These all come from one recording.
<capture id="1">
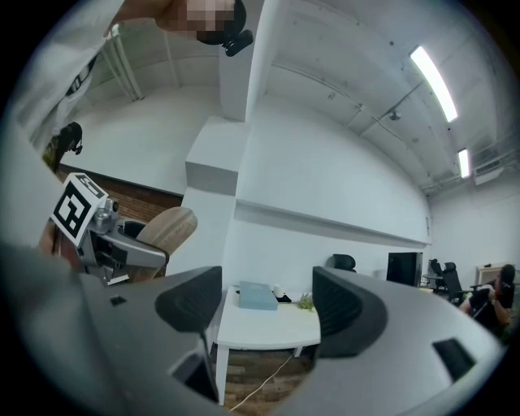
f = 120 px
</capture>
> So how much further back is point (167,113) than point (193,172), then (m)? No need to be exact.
0.25
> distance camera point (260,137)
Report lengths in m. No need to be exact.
1.17
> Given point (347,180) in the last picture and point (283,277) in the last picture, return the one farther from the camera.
point (347,180) in the last picture
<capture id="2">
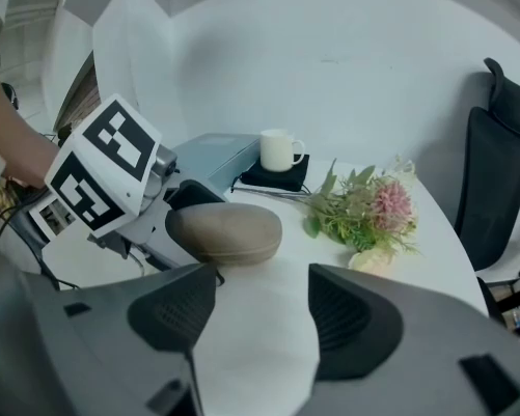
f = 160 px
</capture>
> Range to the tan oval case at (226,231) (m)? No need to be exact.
0.17
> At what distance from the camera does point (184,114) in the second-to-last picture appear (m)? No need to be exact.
1.11
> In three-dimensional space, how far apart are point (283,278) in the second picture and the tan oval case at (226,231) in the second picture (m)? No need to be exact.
0.09
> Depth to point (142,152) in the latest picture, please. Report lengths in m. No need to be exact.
0.11
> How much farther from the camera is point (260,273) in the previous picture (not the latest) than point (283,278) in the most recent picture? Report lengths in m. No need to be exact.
0.82
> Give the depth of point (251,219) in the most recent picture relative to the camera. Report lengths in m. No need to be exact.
0.18
